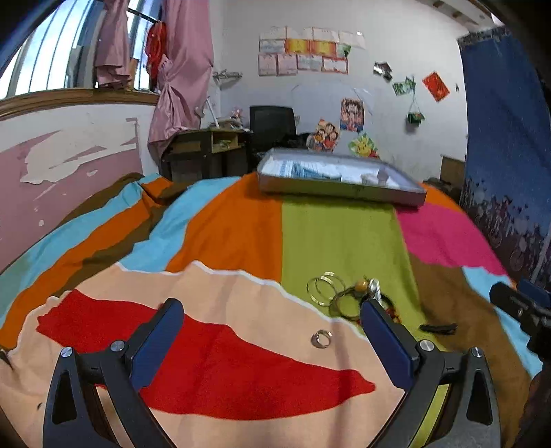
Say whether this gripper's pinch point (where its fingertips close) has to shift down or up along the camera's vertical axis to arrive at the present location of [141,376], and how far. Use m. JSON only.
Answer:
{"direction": "down", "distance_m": 0.019}

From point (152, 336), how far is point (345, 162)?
0.59 metres

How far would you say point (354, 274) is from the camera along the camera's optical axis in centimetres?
28.1

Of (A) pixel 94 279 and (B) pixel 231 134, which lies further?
(B) pixel 231 134

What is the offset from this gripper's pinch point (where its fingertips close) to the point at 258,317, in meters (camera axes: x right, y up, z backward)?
(-0.014, -0.047, -0.080)

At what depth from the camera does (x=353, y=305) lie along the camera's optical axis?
0.24m

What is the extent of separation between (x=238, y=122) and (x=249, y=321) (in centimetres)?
192.7

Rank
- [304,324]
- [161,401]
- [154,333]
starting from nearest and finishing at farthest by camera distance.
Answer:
[154,333] < [161,401] < [304,324]

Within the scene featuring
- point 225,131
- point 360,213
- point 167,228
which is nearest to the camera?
point 360,213

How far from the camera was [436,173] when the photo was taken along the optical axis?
183.7 cm

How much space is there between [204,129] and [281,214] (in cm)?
94.1

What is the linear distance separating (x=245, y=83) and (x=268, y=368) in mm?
2386

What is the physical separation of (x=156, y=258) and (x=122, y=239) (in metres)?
0.30

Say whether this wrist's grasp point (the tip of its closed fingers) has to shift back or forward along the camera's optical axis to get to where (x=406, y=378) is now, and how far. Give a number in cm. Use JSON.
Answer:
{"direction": "back", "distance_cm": 7.6}

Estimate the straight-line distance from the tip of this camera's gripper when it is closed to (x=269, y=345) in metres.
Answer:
0.09

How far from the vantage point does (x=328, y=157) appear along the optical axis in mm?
540

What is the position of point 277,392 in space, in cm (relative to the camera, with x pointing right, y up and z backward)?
(0.4, -12.7, -14.3)

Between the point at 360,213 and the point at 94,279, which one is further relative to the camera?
the point at 360,213

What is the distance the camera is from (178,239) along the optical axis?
352 millimetres

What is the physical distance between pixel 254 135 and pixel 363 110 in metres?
1.16

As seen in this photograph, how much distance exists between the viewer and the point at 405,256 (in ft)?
0.94

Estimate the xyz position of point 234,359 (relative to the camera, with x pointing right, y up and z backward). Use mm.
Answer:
(-34, -108, -167)

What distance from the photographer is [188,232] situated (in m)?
0.35

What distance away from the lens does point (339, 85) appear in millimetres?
1656

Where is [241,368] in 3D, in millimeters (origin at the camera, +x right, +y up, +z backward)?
(-27, -114, -160)

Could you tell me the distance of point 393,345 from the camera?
0.228ft

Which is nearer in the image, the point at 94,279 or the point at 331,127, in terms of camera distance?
the point at 94,279
